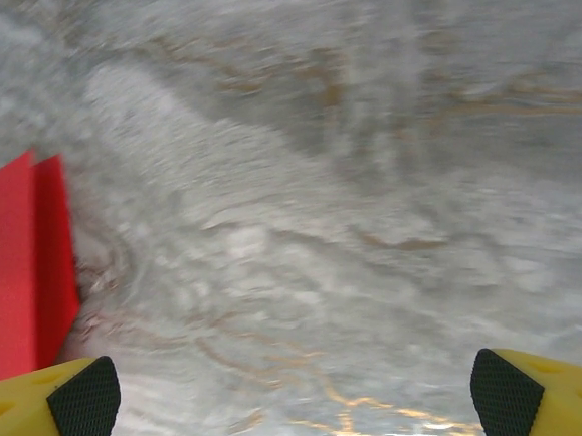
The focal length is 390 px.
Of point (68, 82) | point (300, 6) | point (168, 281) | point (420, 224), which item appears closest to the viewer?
point (420, 224)

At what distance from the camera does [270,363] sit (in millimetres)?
193

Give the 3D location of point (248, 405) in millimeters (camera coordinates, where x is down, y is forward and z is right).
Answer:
(96, 198, -22)

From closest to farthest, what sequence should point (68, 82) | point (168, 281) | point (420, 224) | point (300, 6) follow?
point (420, 224) < point (300, 6) < point (168, 281) < point (68, 82)

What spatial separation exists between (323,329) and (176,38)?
17.5 centimetres

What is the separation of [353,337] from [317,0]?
0.522ft

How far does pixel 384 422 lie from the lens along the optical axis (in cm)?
17.2

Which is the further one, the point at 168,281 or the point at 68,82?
the point at 68,82

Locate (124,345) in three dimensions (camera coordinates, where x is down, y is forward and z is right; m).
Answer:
(0.076, 0.231, -0.099)

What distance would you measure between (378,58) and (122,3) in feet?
0.535

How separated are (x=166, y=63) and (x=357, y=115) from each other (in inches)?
4.58

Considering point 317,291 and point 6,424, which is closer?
point 6,424

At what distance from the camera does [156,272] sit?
0.222 metres

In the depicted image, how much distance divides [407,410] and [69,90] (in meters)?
0.267

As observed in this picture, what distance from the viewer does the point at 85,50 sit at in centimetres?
24.6

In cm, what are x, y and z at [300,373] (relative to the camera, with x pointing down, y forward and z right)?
(7.5, 18.7, 0.4)

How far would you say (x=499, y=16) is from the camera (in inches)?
6.18

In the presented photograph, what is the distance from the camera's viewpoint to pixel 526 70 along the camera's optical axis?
0.502 feet

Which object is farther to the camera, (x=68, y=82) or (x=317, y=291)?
(x=68, y=82)

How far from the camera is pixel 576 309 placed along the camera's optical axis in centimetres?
14.5

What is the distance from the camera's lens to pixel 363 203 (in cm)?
17.7

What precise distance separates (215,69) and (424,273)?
14.7 cm

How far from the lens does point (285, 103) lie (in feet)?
0.632
